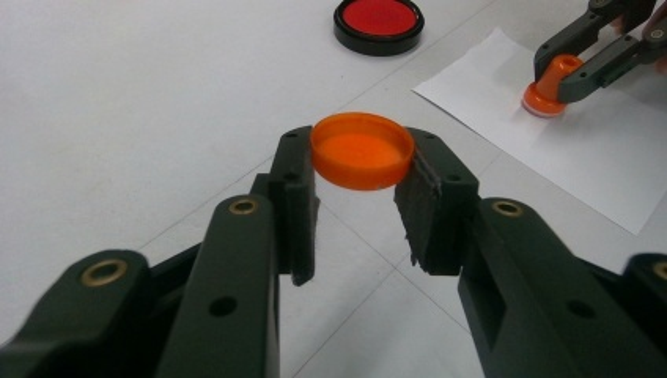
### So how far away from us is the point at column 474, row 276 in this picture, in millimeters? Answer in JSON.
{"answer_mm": 81}

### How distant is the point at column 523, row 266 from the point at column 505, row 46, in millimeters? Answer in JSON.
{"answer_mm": 255}

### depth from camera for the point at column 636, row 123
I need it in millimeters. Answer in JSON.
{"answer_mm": 217}

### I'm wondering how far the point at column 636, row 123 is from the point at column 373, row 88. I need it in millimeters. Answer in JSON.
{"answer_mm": 169}

